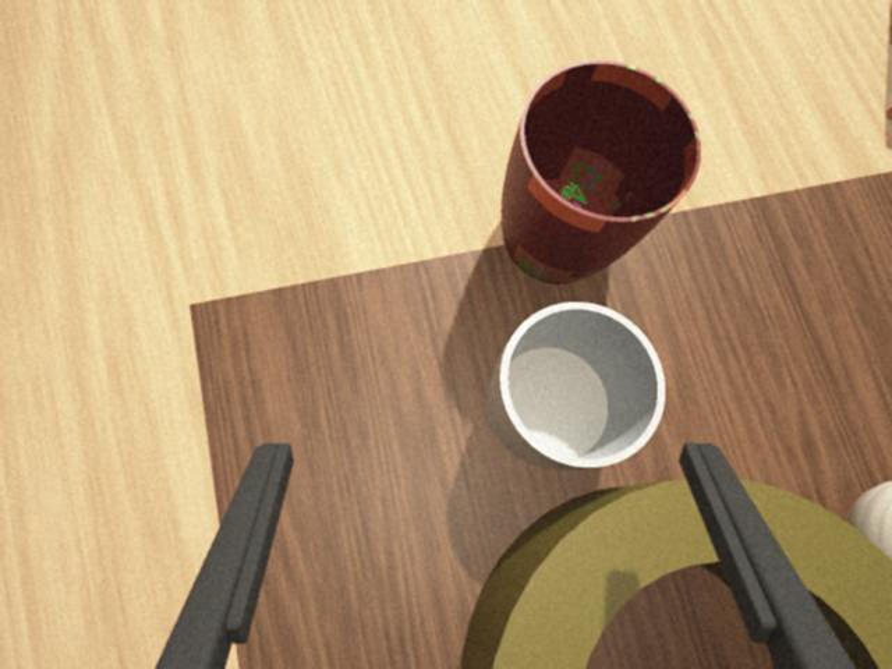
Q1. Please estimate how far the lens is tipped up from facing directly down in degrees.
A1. around 17 degrees

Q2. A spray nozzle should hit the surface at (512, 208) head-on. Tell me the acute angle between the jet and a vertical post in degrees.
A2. around 87 degrees

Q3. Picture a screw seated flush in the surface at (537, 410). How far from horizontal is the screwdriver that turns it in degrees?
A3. around 90 degrees

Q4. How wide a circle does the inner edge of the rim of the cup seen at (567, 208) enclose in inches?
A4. around 2 inches

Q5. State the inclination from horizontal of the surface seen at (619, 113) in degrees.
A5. around 88 degrees

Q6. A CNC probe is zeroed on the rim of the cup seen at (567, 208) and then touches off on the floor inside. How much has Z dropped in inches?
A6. around 2 inches

